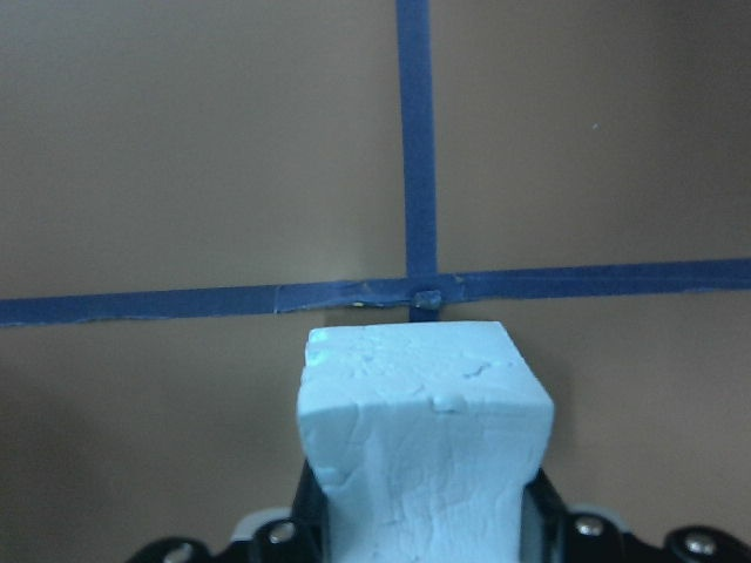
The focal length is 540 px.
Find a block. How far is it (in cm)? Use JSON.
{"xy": [426, 416], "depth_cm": 12.2}
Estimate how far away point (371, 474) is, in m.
0.124
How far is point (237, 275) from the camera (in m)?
0.183
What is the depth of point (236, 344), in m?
0.186
